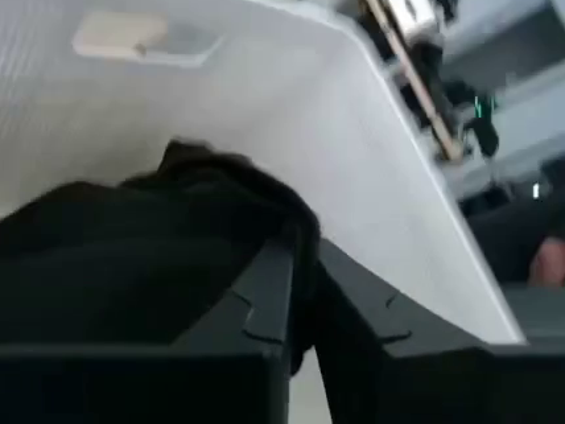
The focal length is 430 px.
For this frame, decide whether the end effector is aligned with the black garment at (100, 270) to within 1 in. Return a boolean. false
